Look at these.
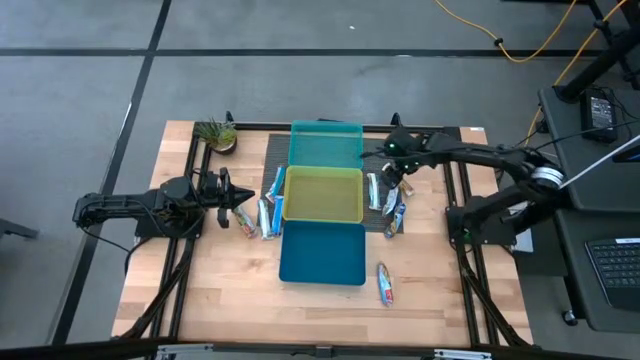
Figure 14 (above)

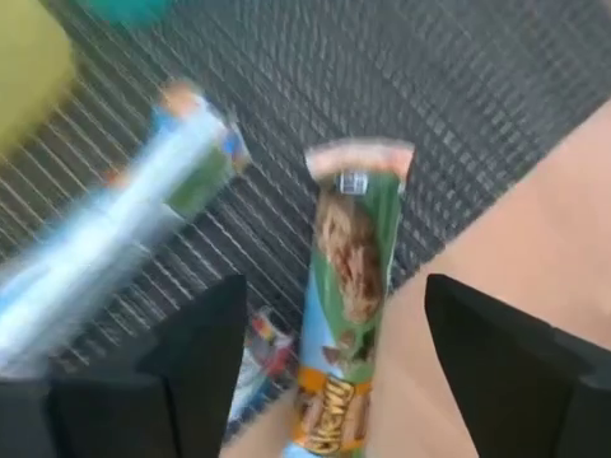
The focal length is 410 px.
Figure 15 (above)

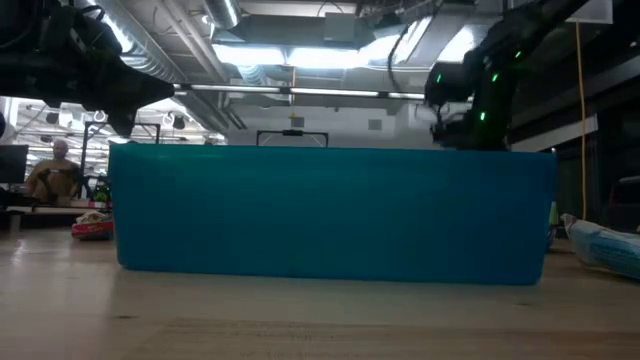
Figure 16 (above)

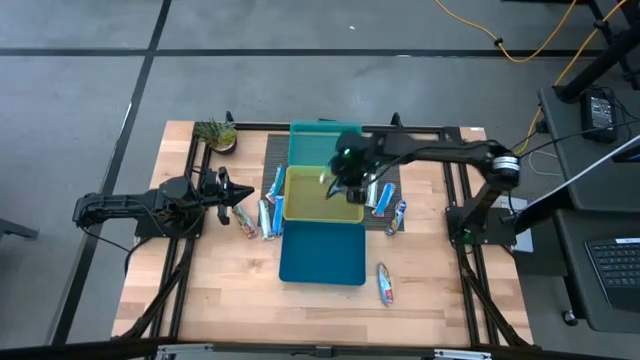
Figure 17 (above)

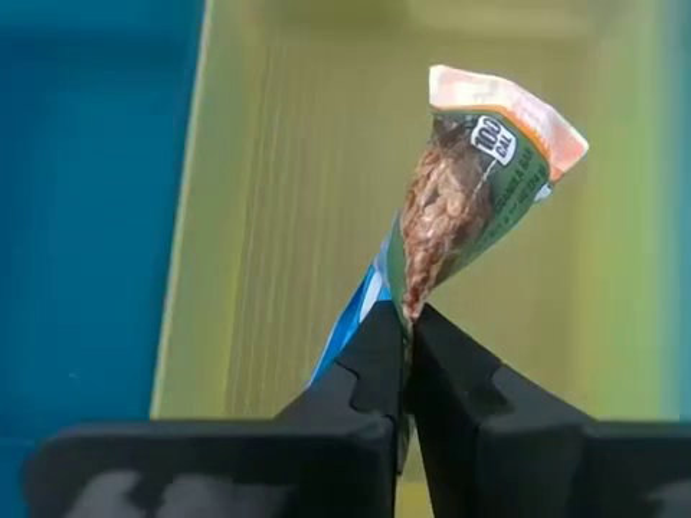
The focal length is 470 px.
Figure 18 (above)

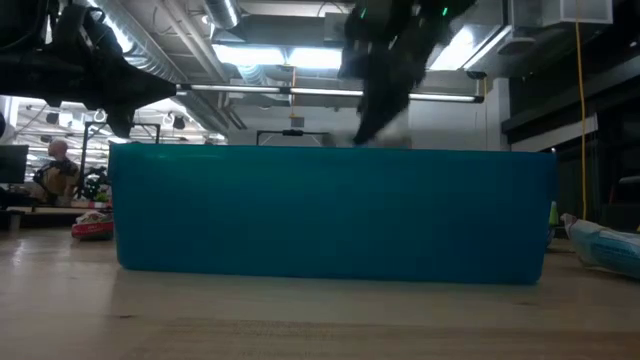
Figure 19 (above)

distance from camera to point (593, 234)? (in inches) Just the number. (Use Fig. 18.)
9.2
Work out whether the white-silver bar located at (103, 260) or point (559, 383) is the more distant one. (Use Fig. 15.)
white-silver bar located at (103, 260)
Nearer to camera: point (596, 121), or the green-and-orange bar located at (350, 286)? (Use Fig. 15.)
green-and-orange bar located at (350, 286)
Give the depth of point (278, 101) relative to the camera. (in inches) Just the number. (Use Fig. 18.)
10.2
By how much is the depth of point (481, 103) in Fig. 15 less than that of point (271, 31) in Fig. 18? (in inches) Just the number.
3.0
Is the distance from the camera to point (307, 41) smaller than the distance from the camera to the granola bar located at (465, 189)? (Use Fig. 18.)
No
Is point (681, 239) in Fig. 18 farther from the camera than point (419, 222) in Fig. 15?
Yes
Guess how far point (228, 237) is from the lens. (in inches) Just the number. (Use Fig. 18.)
9.2
